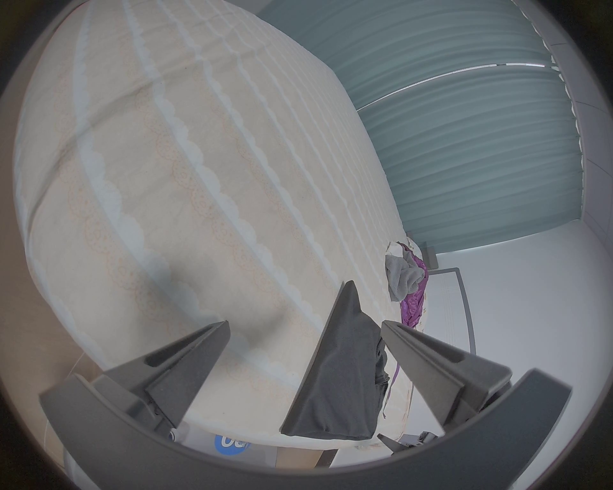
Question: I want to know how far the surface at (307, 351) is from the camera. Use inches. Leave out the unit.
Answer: 7.1

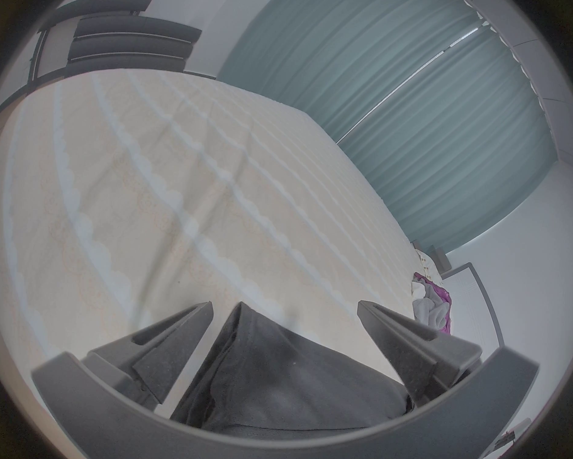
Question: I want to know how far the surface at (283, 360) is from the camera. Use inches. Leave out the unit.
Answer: 4.1

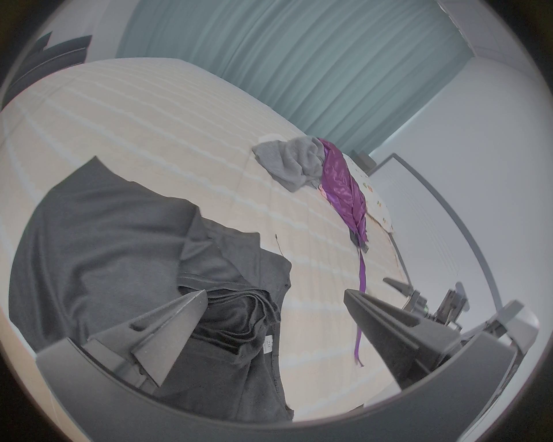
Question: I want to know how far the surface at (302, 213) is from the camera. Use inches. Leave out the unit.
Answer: 13.3

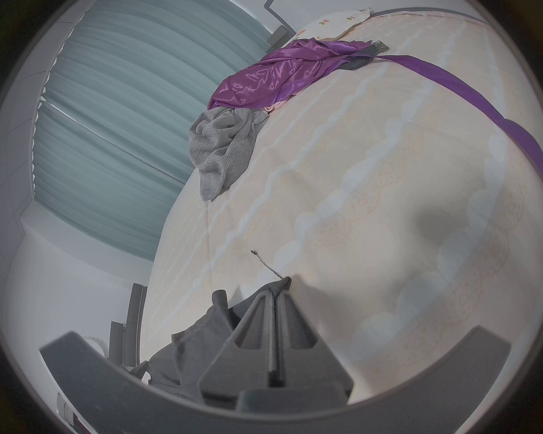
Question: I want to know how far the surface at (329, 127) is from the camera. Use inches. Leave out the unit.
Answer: 5.3

